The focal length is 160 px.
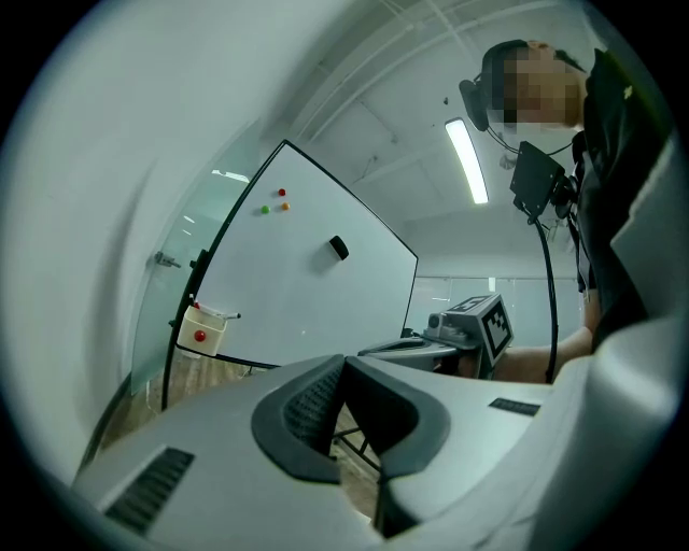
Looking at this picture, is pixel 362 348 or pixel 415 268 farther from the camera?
pixel 415 268

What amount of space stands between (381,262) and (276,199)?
2.149 feet

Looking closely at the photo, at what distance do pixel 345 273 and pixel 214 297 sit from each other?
21.43 inches

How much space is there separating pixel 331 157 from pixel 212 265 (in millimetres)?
3129

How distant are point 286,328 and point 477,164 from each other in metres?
2.315

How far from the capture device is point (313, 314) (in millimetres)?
669

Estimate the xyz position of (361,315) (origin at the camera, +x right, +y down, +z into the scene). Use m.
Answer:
(0.087, 0.220, 0.840)

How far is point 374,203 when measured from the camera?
11.027 feet

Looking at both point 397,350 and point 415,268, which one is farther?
point 415,268

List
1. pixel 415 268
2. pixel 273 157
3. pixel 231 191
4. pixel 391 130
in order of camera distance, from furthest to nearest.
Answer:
pixel 391 130
pixel 231 191
pixel 415 268
pixel 273 157

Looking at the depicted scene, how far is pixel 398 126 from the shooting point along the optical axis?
1.819 metres

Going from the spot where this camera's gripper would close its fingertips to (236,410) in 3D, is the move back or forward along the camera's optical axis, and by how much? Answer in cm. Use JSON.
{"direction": "back", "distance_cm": 6.5}

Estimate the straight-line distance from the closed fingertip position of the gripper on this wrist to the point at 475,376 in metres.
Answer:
0.145

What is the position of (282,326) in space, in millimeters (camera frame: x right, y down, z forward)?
(-237, 200, 583)

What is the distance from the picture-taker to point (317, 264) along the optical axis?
684mm

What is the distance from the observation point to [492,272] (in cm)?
241.0

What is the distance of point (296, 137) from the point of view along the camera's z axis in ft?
6.905

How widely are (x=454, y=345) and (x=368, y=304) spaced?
737 millimetres

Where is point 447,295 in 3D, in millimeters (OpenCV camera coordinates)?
(2034, 420, 2903)

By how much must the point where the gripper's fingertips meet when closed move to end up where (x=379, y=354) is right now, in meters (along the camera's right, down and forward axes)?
(0.026, 0.025, 0.036)

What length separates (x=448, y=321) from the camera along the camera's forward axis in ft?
0.615

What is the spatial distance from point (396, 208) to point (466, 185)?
1.599 metres

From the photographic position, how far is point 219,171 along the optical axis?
1006 millimetres

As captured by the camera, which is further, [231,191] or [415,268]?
[231,191]

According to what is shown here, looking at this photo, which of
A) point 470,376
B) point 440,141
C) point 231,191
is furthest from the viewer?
point 440,141

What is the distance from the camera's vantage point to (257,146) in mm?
1354

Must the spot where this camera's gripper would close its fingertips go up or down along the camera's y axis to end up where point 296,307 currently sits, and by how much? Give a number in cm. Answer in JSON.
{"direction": "down", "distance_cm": 7.7}
